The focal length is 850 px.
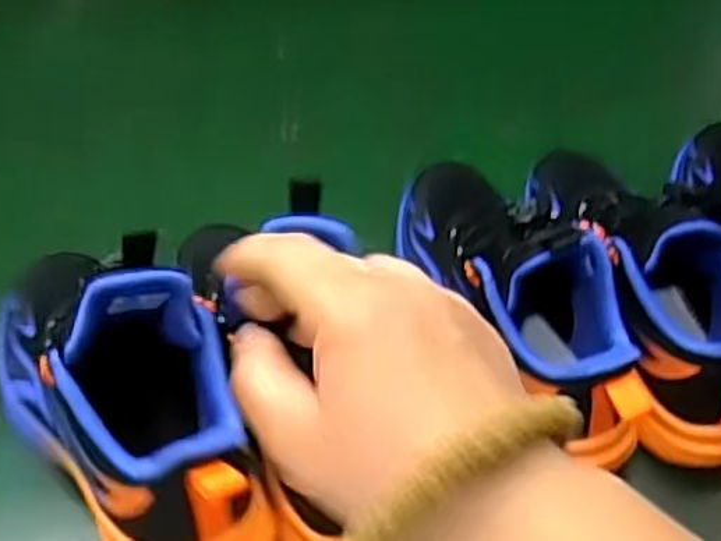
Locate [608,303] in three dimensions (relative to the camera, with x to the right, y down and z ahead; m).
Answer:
(0.144, 0.019, 0.489)

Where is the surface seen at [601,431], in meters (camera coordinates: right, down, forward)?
(0.137, 0.092, 0.480)

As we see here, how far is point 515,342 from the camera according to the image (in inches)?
19.08

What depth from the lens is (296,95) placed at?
0.782 m

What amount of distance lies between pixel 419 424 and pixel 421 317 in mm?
28

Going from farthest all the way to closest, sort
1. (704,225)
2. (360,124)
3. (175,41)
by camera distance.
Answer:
(175,41), (360,124), (704,225)

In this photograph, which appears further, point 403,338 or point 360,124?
point 360,124

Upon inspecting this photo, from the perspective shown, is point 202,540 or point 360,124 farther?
point 360,124

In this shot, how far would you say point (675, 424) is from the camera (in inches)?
19.69

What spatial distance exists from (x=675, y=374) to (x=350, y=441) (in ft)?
1.064

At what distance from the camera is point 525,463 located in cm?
20.2

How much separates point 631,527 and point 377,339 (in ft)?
0.244

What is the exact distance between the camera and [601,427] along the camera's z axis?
1.574 ft

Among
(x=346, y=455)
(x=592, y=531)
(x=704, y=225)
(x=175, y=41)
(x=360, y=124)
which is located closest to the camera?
(x=592, y=531)

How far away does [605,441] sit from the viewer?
1.582 ft

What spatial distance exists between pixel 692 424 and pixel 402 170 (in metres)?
0.330

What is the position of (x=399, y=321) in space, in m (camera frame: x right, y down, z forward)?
(0.010, 0.013, 0.217)

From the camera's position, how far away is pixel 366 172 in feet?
2.343

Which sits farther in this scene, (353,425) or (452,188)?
(452,188)

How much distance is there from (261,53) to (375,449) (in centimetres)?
67.5

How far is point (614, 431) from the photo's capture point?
0.483 metres

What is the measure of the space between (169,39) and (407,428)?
28.97 inches

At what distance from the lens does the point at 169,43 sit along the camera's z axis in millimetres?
858
